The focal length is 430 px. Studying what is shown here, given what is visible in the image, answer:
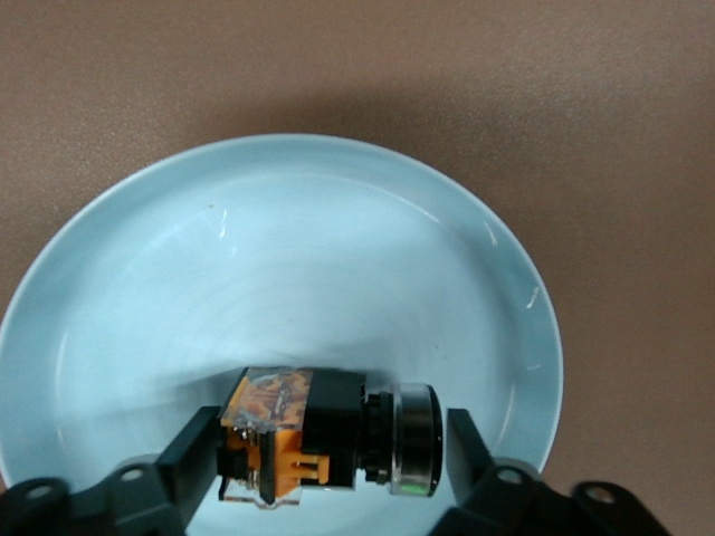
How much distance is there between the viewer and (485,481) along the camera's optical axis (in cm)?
10.8

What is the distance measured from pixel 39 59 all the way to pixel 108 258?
2.35 inches

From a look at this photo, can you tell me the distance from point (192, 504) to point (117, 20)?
5.67 inches

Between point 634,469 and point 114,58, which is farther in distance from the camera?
point 634,469

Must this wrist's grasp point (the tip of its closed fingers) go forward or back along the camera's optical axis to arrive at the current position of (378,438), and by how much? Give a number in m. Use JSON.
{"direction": "back", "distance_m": 0.034}

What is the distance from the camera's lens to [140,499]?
98 mm

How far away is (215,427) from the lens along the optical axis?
0.478ft

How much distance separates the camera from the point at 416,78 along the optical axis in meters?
0.141

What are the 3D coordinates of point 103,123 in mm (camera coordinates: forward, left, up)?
(131, 79, 46)

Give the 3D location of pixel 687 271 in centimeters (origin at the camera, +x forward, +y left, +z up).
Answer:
(17.6, -13.4, 0.0)

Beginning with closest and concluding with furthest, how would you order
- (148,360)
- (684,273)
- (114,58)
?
(114,58)
(148,360)
(684,273)

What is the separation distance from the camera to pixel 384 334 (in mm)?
159

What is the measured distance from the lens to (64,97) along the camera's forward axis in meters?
0.128

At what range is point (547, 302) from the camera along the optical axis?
14.6cm

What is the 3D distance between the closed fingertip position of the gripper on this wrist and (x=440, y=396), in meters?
0.044

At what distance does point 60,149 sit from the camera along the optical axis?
0.131 meters

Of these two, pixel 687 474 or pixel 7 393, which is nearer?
pixel 7 393

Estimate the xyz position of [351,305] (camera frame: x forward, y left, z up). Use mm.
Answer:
(154, 3, -12)

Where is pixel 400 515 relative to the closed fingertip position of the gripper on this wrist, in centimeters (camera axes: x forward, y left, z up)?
(1.5, -2.7, -3.9)

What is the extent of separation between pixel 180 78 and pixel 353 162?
5.9 centimetres

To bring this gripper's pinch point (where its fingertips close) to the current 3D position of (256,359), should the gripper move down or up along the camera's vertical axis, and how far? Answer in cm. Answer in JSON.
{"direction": "up", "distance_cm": 3.1}

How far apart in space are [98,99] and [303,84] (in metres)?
0.062

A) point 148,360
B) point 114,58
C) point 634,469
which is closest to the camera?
point 114,58

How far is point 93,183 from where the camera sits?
13.5 centimetres

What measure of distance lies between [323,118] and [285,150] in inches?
0.86

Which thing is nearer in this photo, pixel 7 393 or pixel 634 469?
pixel 7 393

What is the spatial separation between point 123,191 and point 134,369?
64 millimetres
